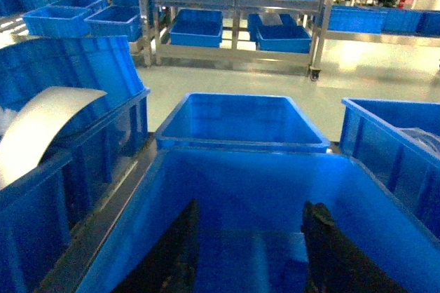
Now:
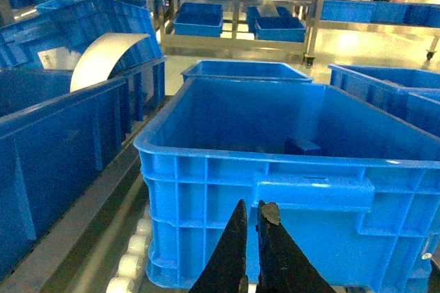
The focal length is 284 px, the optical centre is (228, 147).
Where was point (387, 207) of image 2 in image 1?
out of view
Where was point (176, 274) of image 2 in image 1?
out of view
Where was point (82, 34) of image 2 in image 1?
[18, 88]
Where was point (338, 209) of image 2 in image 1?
out of view
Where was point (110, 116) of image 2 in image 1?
[47, 212]
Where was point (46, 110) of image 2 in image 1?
out of view
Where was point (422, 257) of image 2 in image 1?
out of view
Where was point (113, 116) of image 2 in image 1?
[54, 207]
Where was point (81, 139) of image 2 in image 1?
out of view
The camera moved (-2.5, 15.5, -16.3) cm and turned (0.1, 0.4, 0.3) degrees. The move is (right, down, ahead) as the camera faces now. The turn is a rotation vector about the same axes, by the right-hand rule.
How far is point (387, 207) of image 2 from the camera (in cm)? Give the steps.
Match in image 1: out of view, so can't triangulate
Depth ≈ 26.5 cm
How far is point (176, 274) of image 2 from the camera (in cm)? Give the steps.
Match in image 1: out of view, so can't triangulate
Depth ≈ 29.4 cm
